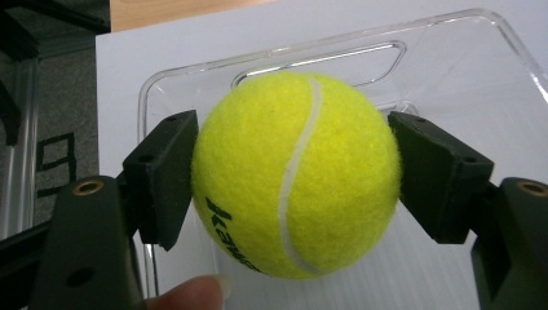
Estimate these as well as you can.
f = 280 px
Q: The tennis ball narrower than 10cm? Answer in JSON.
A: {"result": true}
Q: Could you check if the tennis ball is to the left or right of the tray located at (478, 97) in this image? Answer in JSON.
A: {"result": "left"}
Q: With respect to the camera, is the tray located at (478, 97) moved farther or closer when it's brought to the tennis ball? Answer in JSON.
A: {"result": "closer"}
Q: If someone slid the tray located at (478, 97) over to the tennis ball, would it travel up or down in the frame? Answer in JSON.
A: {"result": "down"}
